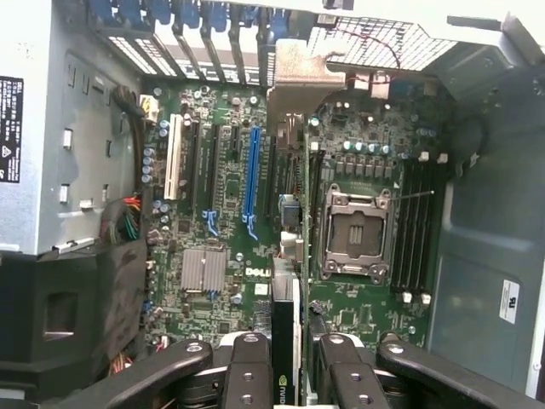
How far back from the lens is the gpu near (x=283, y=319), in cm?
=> Approximately 12.4 cm
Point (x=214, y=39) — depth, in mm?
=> Approximately 244 mm
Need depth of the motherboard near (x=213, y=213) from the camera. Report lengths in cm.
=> Approximately 34.7 cm
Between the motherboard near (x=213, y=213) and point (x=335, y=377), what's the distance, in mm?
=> Approximately 277 mm
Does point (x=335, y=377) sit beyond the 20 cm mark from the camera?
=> No
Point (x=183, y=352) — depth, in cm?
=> Approximately 9.6 cm
